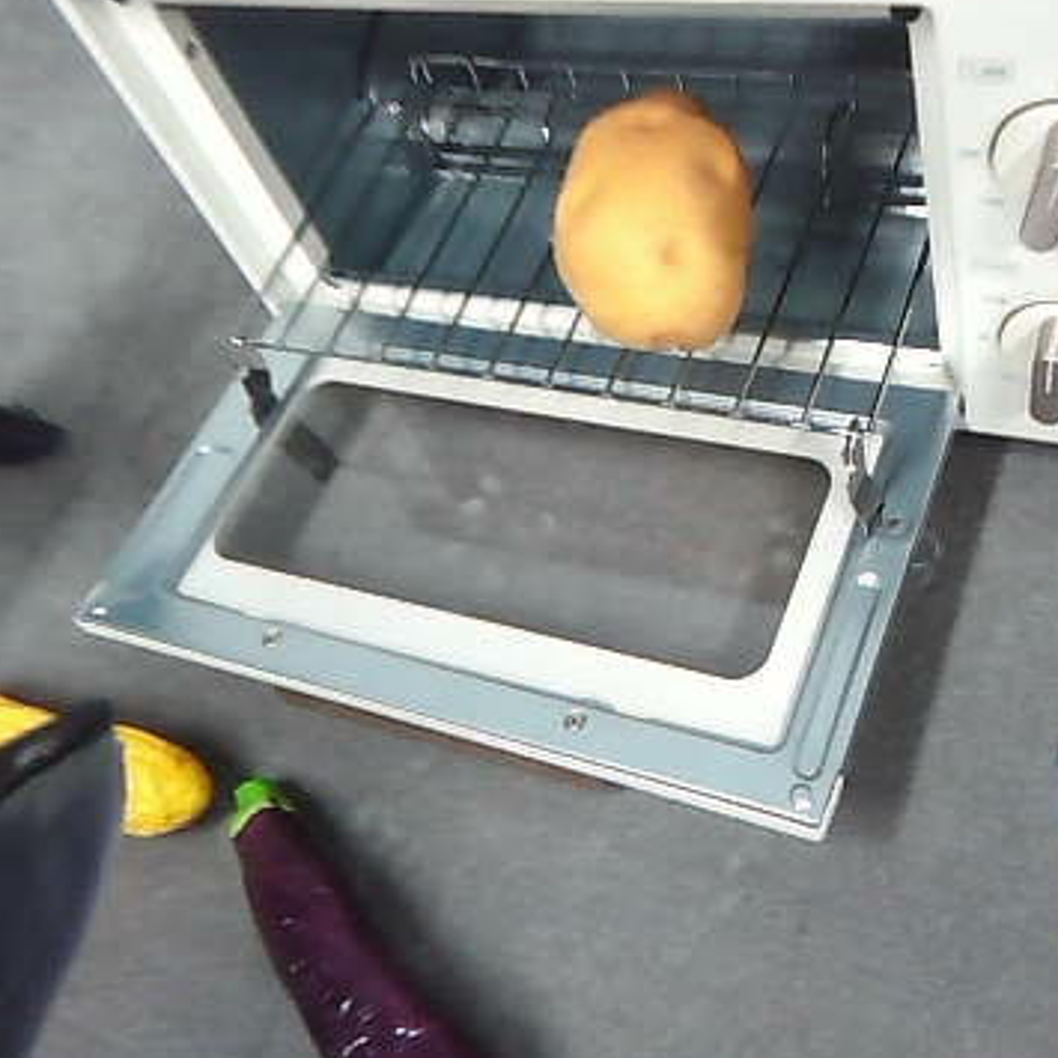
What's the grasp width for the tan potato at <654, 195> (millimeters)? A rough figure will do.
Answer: Close to 62 millimetres.
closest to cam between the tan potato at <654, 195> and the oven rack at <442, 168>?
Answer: The tan potato is closer.
